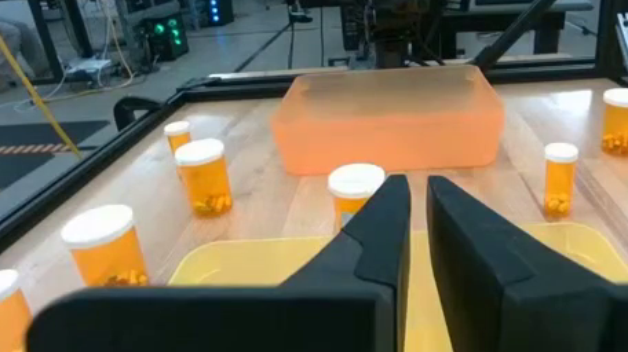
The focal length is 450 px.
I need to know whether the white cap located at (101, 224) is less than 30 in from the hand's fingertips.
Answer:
Yes.
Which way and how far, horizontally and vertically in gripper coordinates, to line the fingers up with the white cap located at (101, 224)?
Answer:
Left 8.0 in, down 4.7 in.
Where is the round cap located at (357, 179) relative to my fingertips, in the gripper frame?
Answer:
Left 1.1 in, down 4.1 in, forward 8.3 in.
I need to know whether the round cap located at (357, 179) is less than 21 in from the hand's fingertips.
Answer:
Yes.
